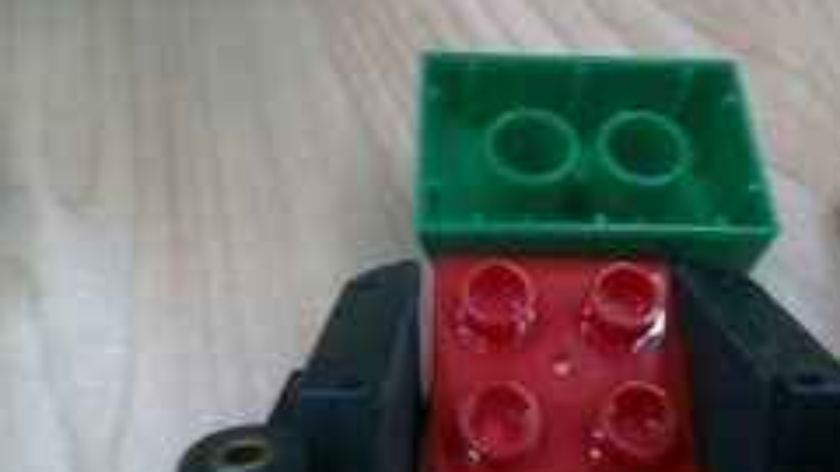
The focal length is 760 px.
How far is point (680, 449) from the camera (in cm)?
8.1
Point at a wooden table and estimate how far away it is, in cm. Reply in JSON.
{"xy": [92, 270], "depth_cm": 11.8}
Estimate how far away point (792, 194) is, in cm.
13.3
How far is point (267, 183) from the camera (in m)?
0.128
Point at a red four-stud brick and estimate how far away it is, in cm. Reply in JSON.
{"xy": [565, 386], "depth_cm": 8.2}
